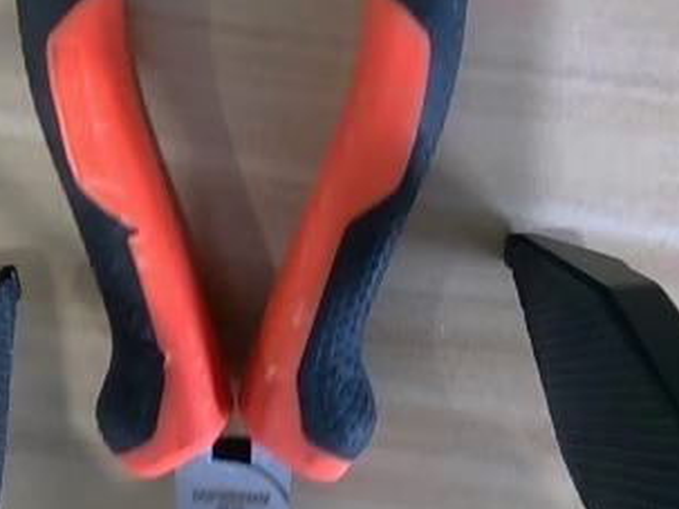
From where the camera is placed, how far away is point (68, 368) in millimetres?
131

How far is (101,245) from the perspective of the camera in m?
0.109

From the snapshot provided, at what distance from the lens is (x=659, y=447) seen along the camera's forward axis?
8.8 cm

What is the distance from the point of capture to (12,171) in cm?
12.4

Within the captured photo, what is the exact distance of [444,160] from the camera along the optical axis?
123 mm

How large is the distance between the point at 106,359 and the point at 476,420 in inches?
2.17

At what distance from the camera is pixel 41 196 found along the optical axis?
12.5 centimetres

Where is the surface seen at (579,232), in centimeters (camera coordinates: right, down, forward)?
(3.2, -0.3, 12.5)

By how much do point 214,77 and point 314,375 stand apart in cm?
4.3

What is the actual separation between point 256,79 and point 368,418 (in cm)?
4.8

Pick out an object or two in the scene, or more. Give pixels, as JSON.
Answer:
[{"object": "orange-and-black-handled needle-nose pliers", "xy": [364, 140]}]

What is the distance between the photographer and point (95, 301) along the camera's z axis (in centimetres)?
12.8

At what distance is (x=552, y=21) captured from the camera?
0.390ft

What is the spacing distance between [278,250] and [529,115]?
0.039 m

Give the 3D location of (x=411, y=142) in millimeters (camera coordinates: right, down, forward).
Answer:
(8, -14, 109)
